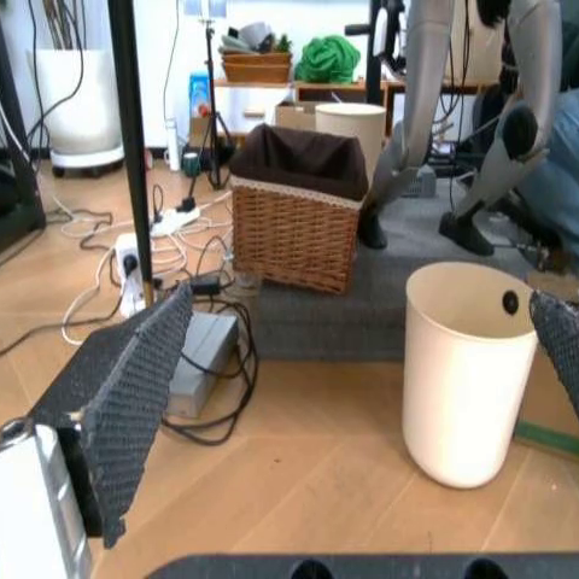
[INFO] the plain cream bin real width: 8 inches.
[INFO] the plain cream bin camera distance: 23 inches.
